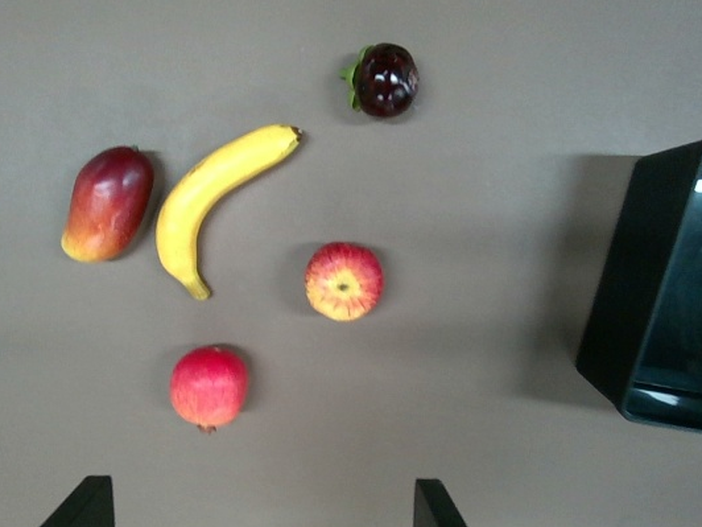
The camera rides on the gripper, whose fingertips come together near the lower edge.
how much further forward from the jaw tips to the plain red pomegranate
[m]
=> 0.323 m
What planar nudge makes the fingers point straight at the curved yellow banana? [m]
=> 0.074 m to the left, 0.137 m up
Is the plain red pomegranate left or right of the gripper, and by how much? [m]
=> 0.073 m to the left
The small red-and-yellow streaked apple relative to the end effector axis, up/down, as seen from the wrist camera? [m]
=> 0.063 m up
